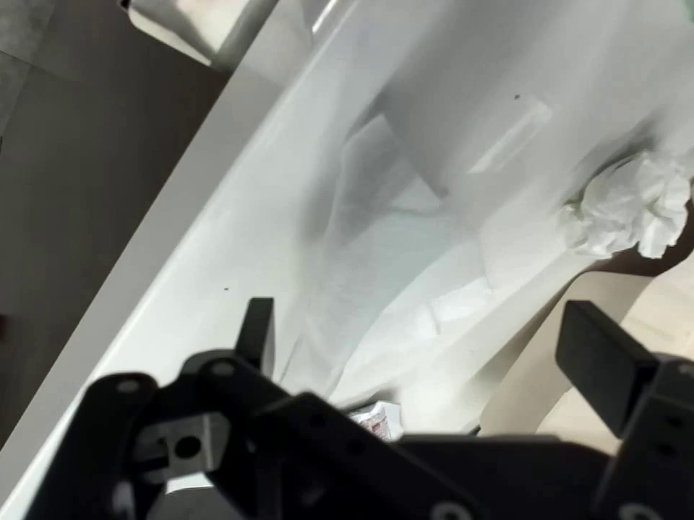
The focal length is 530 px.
pixel (642,358) depth from viewpoint = 0.129 m
range pixel (642,358) to pixel (656,147) = 0.146 m
viewer distance to pixel (357,198) = 0.199 m
estimated 3D distance, pixel (230,240) to pixel (680,331) = 0.300 m
pixel (451,331) range from camera = 0.285 m
closer: pixel (230,240) or pixel (680,331) = pixel (230,240)
